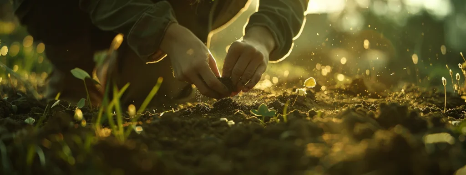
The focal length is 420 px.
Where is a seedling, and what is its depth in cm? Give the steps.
Position in the image: (145, 103)
Endpoints: (124, 136), (162, 77)
Size in the image = sqrt((162 - 124)^2 + (136 - 77)^2) = 70 px
Actual size ≈ 12.0 cm
Distance = focal length * actual size / size in the image = 420 * 12.0 / 70 = 72.0 cm
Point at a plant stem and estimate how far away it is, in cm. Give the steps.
Position in the image: (118, 115)
Endpoints: (114, 85), (122, 142)
Size in the image = sqrt((122 - 114)^2 + (142 - 85)^2) = 58 px
Actual size ≈ 8.7 cm
Distance = focal length * actual size / size in the image = 420 * 8.7 / 58 = 63.0 cm
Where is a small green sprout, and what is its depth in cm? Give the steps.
Position in the image: (83, 78)
Endpoints: (77, 67), (92, 107)
Size in the image = sqrt((92 - 77)^2 + (107 - 67)^2) = 43 px
Actual size ≈ 8.4 cm
Distance = focal length * actual size / size in the image = 420 * 8.4 / 43 = 82.0 cm
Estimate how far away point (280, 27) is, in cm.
126.3
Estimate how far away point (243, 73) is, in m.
1.05
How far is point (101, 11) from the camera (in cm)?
105.4
